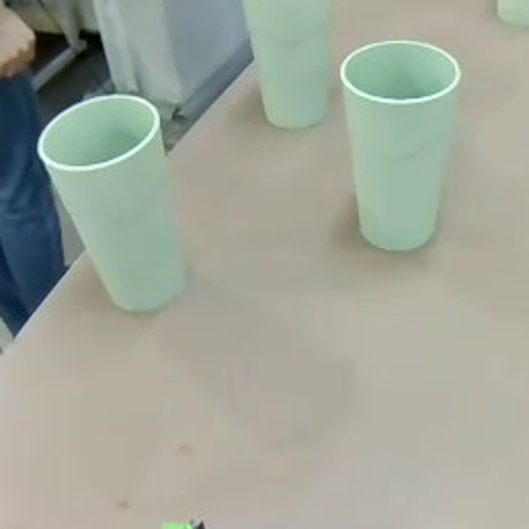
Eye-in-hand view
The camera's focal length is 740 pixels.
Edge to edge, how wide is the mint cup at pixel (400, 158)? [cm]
7.6 cm
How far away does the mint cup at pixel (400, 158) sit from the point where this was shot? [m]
0.543 m
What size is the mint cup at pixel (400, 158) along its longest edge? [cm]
17.2 cm
